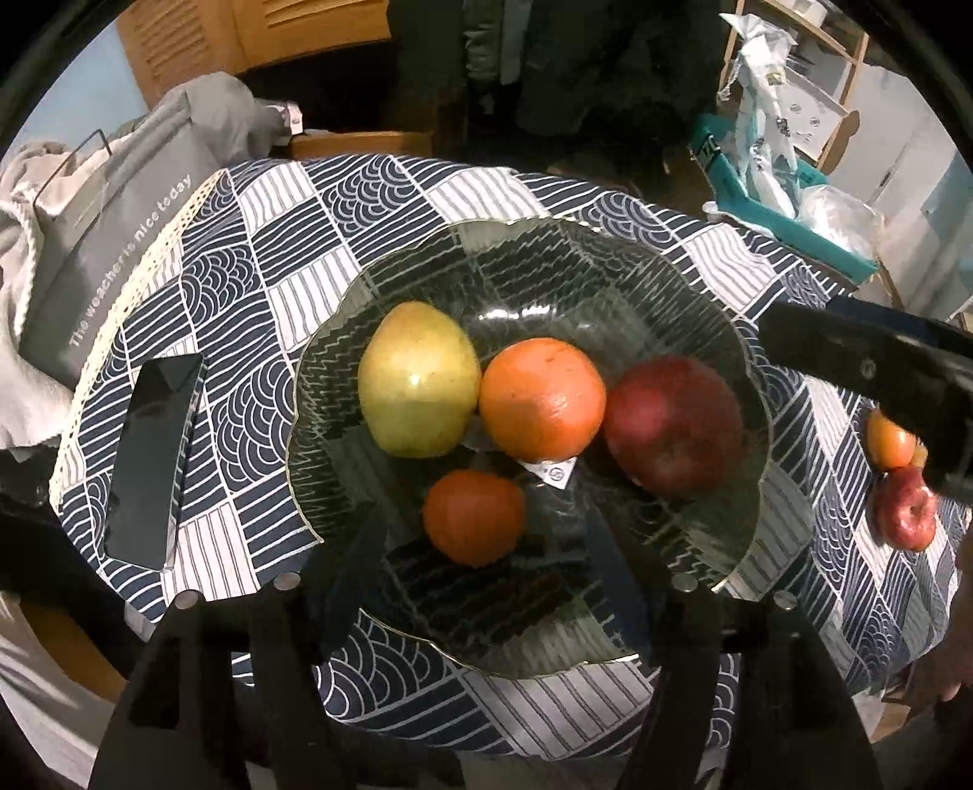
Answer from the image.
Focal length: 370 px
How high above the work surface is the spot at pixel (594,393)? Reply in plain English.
Its height is 1.2 inches.

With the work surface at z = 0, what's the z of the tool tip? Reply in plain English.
The drop is 2.0 inches.

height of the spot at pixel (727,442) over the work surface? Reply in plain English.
It's 1.7 inches up.

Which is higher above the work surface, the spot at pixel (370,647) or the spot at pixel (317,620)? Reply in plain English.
The spot at pixel (317,620) is higher.

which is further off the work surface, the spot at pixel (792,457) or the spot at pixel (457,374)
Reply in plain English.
It's the spot at pixel (457,374).

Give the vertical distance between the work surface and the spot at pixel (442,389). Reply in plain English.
It's 1.4 inches up.

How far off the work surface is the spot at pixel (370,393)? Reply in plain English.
Its height is 1.4 inches.

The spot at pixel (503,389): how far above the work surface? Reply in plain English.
Its height is 1.2 inches.

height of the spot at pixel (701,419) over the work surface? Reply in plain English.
It's 1.8 inches up.

